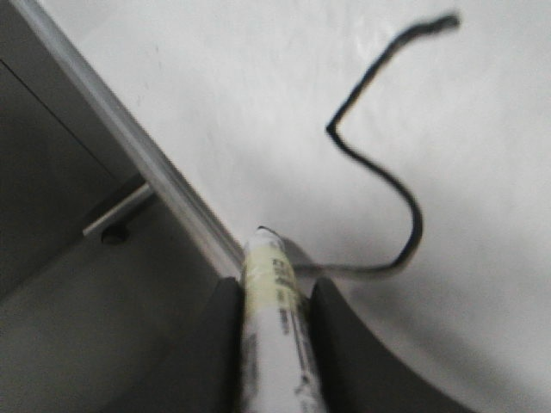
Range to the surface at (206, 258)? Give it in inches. 8.2 in
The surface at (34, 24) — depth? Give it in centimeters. 31.4 cm
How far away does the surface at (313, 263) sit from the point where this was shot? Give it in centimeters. 17.2 cm
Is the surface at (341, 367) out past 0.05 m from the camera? yep
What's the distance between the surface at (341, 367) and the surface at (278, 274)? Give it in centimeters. 3.9 cm
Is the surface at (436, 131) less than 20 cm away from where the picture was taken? yep
